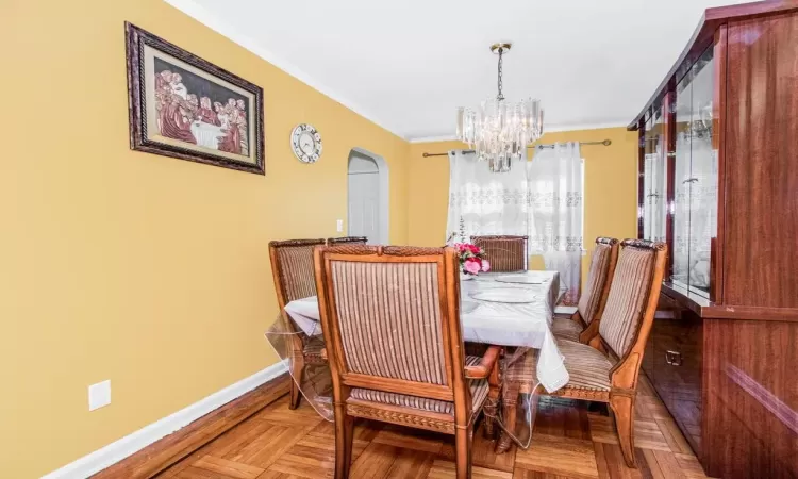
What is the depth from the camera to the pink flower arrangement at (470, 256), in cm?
213.1
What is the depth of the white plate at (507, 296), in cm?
195.0
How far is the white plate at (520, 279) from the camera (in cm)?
264.9
